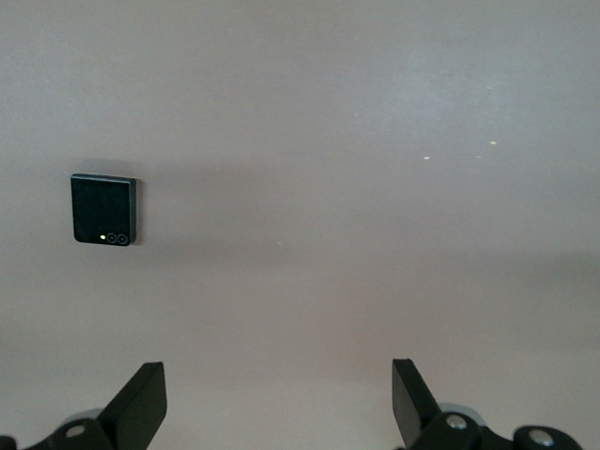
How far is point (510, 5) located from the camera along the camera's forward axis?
415 millimetres

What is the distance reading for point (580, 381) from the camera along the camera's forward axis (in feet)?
1.734

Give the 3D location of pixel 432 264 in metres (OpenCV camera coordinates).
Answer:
(0.169, 0.050, 0.490)

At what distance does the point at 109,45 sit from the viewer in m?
0.432

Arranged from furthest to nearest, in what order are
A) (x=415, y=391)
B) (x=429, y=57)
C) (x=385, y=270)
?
(x=385, y=270), (x=429, y=57), (x=415, y=391)

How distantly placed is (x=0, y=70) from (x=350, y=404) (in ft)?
1.986

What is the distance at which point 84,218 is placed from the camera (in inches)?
18.33

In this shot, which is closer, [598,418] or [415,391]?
[415,391]

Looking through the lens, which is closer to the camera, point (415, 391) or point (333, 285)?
point (415, 391)

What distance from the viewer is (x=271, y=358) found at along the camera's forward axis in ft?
1.726

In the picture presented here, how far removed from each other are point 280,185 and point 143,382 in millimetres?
353

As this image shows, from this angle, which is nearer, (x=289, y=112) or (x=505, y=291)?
(x=289, y=112)

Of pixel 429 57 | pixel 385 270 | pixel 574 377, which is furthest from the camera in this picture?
pixel 574 377

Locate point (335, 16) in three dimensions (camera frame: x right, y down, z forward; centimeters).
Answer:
(3.9, -22.9, 42.2)

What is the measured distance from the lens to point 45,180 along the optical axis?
1.545 ft

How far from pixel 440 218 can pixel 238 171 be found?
253 mm

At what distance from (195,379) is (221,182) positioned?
28.1 cm

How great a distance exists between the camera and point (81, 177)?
1.489 feet

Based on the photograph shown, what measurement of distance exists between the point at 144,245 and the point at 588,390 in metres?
0.640

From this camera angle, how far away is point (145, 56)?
1.425ft

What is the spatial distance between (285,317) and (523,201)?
33.4 centimetres

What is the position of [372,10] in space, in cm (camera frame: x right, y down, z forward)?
(7.9, -23.5, 41.9)

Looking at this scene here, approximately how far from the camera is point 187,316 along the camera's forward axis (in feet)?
1.681
